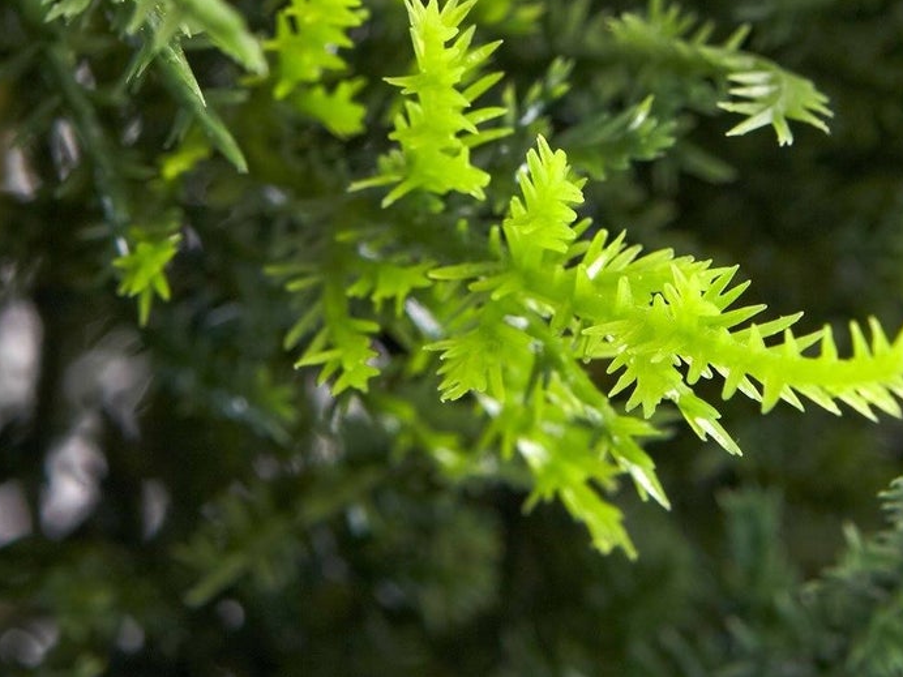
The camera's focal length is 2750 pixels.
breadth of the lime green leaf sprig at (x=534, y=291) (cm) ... 4.9
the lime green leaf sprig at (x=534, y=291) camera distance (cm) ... 27.0
